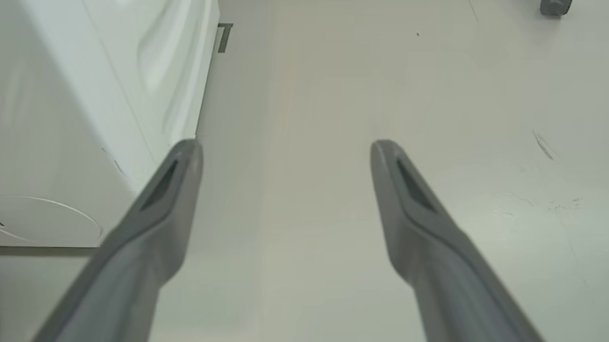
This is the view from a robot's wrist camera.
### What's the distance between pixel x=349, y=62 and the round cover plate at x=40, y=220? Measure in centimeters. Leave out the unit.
51.8

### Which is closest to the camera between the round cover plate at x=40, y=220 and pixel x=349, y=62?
round cover plate at x=40, y=220

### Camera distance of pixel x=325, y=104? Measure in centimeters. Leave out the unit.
66.4

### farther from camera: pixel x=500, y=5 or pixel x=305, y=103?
pixel x=500, y=5

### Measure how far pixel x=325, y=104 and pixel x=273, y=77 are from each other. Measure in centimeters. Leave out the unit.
10.7

